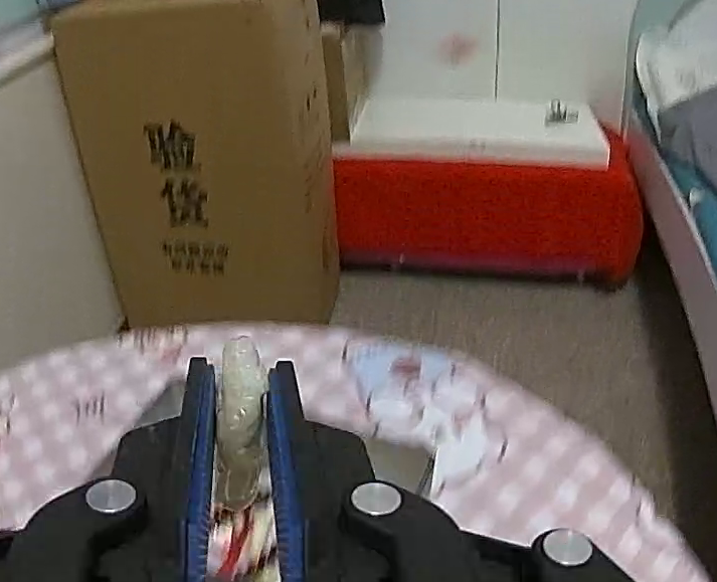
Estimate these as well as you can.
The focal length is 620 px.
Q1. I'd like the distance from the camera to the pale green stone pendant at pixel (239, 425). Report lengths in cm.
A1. ~11 centimeters

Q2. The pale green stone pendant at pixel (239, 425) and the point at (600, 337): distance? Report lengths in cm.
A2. ~147 centimeters

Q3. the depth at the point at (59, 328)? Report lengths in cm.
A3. ~116 centimeters

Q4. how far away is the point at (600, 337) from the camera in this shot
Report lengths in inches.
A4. ~57 inches

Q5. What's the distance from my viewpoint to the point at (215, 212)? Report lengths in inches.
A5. ~46 inches

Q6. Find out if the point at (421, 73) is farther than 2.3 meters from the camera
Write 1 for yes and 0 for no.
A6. 0

